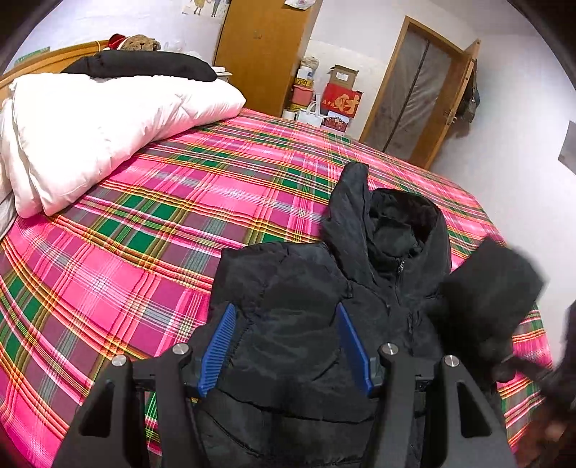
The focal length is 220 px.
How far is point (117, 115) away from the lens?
321 millimetres

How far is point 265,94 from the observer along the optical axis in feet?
5.79

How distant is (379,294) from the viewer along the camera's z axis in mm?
278

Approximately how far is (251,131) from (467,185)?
6.623 feet

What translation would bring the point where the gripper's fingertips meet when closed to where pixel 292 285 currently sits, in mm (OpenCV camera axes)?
(8, 4, 89)

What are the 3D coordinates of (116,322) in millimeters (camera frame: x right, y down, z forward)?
(-197, 90, 194)

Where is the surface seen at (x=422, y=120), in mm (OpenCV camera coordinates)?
(1836, -1688, 2166)

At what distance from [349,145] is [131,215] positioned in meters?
0.90

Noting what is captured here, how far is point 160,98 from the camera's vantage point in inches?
16.43

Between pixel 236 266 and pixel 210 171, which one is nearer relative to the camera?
pixel 236 266

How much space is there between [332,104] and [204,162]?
2.16m

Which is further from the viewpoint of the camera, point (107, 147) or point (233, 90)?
point (233, 90)

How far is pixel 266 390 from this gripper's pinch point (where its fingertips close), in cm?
9.8

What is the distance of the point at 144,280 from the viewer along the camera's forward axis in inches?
9.67

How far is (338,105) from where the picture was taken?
2011 mm

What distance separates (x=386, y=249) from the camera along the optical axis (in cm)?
33.4

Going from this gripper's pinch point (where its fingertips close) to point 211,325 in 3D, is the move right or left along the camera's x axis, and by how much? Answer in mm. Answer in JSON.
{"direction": "left", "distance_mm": 33}

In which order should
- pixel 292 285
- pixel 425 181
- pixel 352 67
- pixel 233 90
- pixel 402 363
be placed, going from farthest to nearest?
pixel 352 67
pixel 425 181
pixel 233 90
pixel 292 285
pixel 402 363

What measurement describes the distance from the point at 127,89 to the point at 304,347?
25.42 inches

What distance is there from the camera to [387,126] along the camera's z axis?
2.38 m

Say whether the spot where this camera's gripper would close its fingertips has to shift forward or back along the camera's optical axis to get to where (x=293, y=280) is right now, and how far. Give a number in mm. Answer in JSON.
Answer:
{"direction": "forward", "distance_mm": 93}

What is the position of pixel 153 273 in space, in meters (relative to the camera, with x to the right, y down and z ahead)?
(-0.175, 0.035, 0.256)

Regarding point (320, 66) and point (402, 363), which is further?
point (320, 66)

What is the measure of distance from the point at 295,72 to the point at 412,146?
74.31 inches

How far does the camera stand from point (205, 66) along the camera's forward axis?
57.4cm

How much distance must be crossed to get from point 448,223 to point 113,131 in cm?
99.4

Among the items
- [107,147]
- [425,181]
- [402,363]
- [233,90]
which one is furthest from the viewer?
[425,181]
